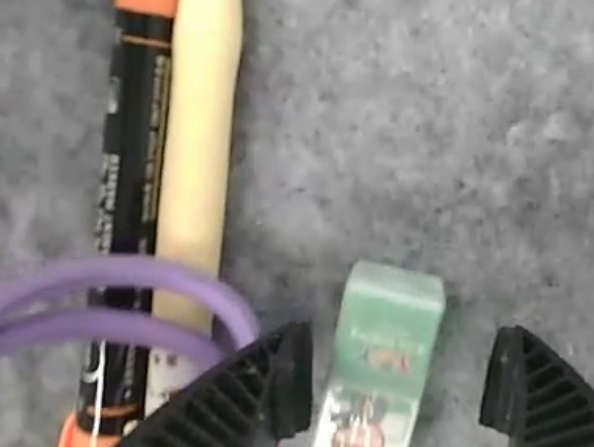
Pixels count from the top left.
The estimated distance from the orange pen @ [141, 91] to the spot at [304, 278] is 1.7 in.
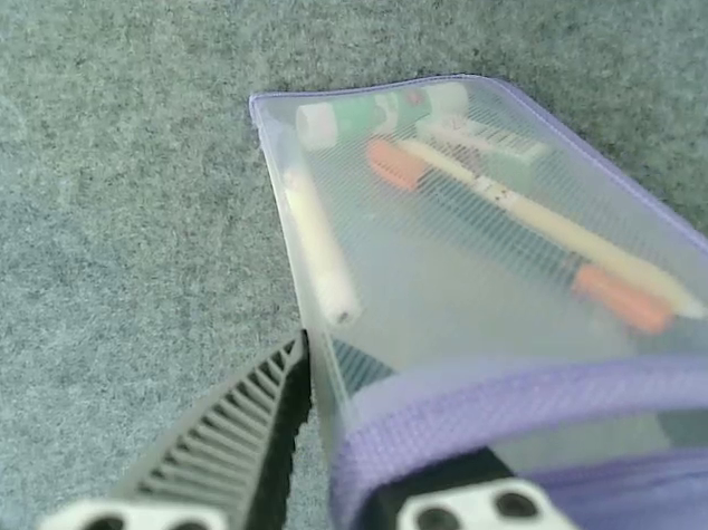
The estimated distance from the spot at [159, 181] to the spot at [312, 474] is 6.9 in.
